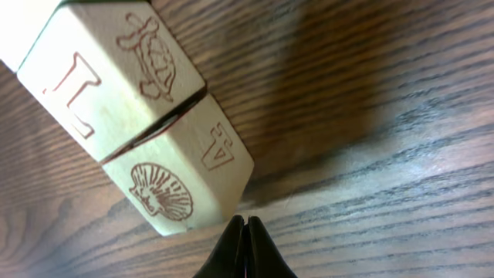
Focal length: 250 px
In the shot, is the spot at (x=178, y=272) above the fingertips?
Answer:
No.
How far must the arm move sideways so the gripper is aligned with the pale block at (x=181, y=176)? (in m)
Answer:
The horizontal offset in the image from the tool tip to the pale block at (x=181, y=176) is 0.017 m to the left.
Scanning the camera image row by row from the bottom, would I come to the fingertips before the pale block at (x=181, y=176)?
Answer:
Yes.
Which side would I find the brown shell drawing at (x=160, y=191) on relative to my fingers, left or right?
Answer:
The side of the gripper that the brown shell drawing at (x=160, y=191) is on is the left.
